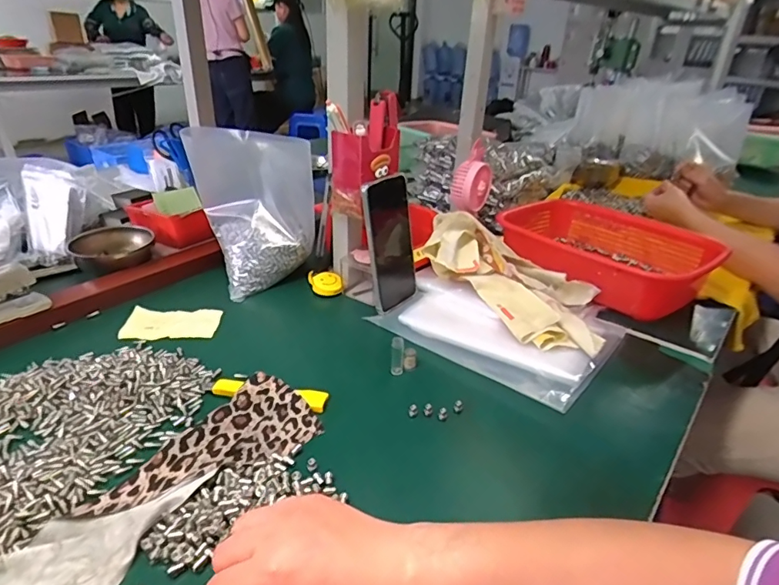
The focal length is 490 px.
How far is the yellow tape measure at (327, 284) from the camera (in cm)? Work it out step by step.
Endpoints: (309, 283), (343, 283)
Real size ≈ 4.7 cm
Size in the image = 343 - 309 = 34 px
Distance from the camera = focal length · real size / size in the image = 490 · 4.7 / 34 = 67.7 cm
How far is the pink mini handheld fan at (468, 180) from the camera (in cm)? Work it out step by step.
Endpoints: (482, 137), (463, 210)
Real size ≈ 11.7 cm
Size in the image = √((482 - 463)² + (210 - 137)²) = 75 px
Distance from the camera = focal length · real size / size in the image = 490 · 11.7 / 75 = 76.4 cm
